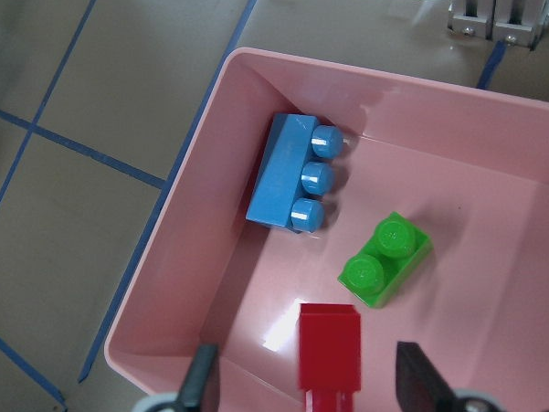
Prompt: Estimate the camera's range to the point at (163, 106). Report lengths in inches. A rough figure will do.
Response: Close to 18 in.

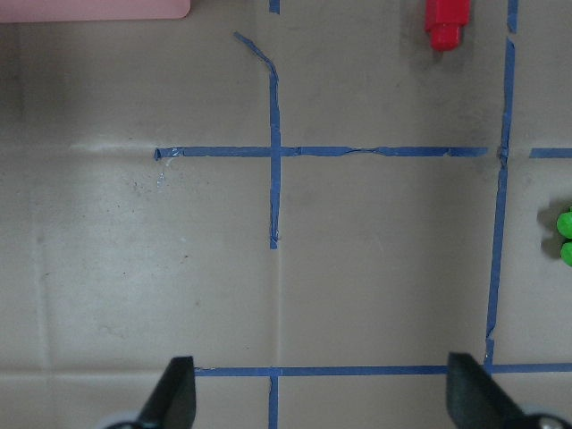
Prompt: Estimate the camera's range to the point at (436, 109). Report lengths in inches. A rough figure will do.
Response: Close to 17 in.

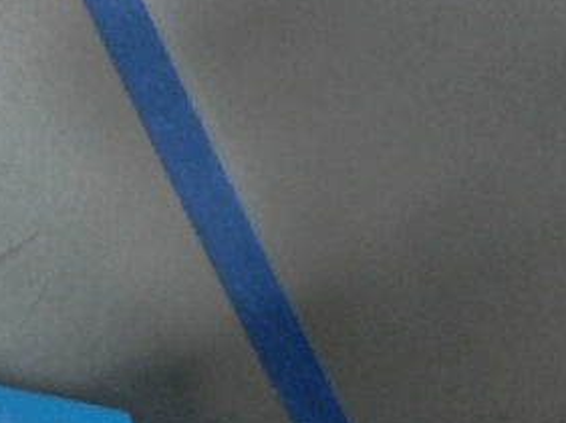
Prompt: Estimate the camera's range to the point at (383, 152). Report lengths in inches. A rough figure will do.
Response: Close to 7 in.

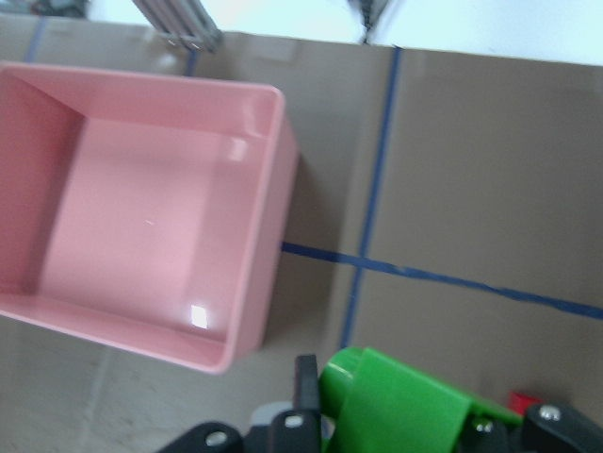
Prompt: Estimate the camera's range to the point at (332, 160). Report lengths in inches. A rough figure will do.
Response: Close to 18 in.

